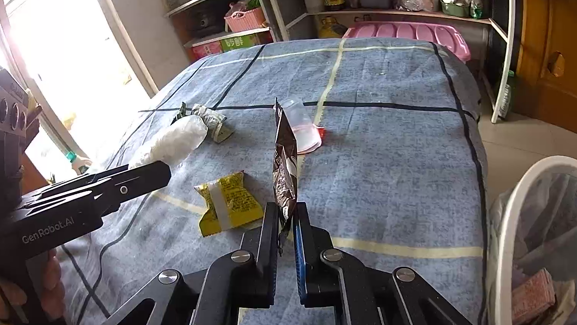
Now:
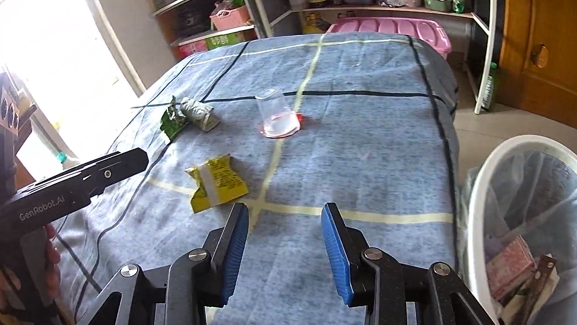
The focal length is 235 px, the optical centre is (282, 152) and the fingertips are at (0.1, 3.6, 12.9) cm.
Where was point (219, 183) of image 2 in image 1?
[232, 205]
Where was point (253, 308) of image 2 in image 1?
out of view
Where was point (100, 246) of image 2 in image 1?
[103, 262]
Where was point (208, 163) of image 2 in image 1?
[220, 182]
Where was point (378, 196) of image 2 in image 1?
[408, 227]
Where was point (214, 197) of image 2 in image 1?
[226, 220]
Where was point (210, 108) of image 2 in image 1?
[222, 117]
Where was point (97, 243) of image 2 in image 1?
[100, 257]
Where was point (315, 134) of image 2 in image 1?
[338, 152]
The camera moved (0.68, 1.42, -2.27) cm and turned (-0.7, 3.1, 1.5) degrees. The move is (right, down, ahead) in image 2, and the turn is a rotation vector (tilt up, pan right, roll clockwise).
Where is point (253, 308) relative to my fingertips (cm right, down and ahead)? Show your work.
Match in image 1: out of view, so can't triangulate
Depth by eye ≈ 13.2 cm
Right of the camera ≈ -2.0 cm
Down from the camera ≈ 10.5 cm
Offset = (right, down, depth) - fingertips = (-2.0, 10.5, 13.2) - (0.1, 3.6, 12.9) = (-2.1, 6.9, 0.3) cm
Between the fingers? no
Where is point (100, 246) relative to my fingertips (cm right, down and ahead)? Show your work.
Match in image 1: (103, 262)
Lens distortion: too large to triangulate
Depth by eye ≈ 18.9 cm
Right of the camera ≈ -20.6 cm
Down from the camera ≈ 10.7 cm
Offset = (right, down, depth) - fingertips = (-20.6, 10.7, 18.9) - (0.1, 3.6, 12.9) = (-20.7, 7.1, 6.0) cm
Between the fingers? no
